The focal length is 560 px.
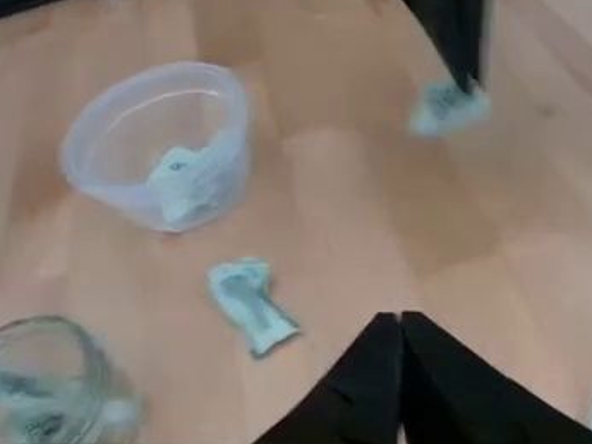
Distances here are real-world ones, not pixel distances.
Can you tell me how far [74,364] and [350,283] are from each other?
142 millimetres

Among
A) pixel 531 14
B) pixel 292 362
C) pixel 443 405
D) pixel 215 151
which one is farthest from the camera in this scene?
pixel 531 14

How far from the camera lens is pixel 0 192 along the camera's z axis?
38.9 cm

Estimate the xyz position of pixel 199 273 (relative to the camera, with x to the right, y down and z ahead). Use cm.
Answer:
(-5.1, 2.8, 30.4)

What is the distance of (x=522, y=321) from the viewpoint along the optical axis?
243mm

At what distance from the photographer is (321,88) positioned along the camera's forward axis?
385 millimetres

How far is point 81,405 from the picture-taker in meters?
0.228

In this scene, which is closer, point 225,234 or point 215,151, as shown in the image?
point 215,151

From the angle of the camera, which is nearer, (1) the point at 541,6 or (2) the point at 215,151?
(2) the point at 215,151

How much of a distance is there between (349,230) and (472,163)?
8.1 cm

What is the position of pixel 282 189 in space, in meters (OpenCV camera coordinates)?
(-0.007, -0.019, 0.331)

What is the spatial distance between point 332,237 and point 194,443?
12.3 centimetres

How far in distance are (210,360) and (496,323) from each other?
0.445ft

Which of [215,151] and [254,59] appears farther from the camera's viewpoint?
[254,59]

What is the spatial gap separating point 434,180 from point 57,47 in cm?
37.1

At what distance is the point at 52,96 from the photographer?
0.454 m

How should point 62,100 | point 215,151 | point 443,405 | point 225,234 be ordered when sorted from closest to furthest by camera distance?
1. point 443,405
2. point 215,151
3. point 225,234
4. point 62,100

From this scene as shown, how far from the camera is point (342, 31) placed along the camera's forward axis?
0.423 metres

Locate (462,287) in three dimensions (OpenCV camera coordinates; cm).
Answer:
(8.0, 3.1, 26.1)

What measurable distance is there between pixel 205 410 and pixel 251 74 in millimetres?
253

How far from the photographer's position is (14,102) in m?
0.462

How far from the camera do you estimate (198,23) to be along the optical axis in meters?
0.479

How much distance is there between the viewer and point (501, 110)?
0.332 m
